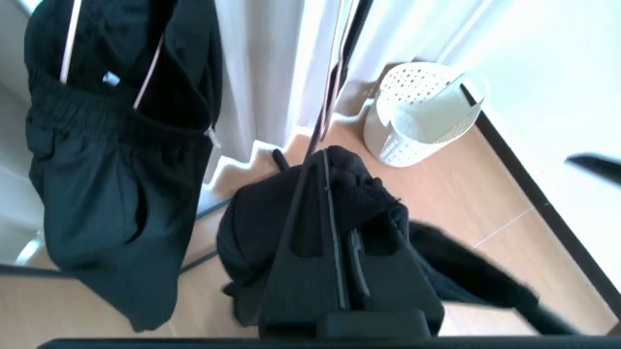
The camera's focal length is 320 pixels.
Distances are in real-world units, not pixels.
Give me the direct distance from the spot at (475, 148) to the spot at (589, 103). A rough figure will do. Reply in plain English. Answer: The actual distance between the spot at (475, 148) and the spot at (589, 103) is close to 49cm.
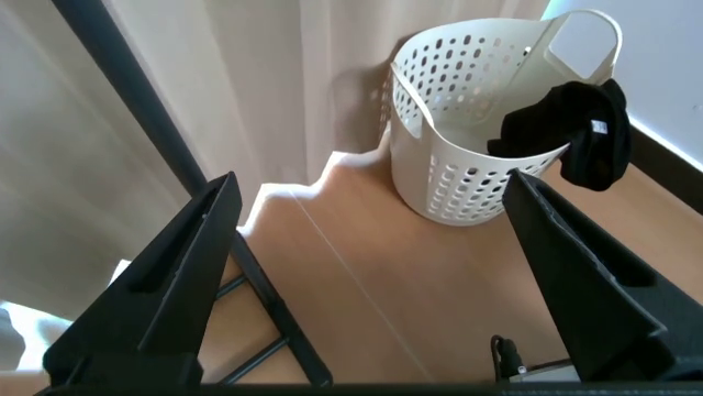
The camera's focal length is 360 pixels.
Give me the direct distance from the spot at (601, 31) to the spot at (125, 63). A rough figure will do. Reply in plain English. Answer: The actual distance between the spot at (601, 31) and the spot at (125, 63) is close to 107cm.
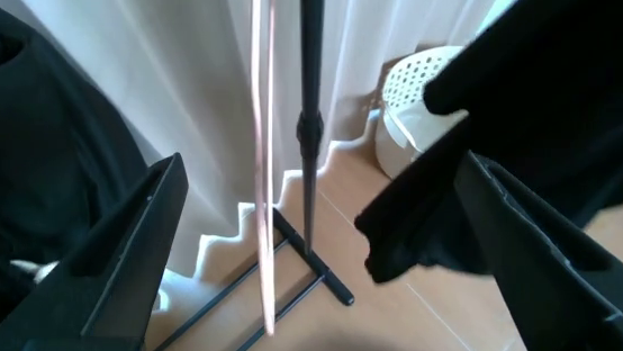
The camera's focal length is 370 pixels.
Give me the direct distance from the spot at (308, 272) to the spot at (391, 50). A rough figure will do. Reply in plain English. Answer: The actual distance between the spot at (308, 272) and the spot at (391, 50) is close to 72cm.
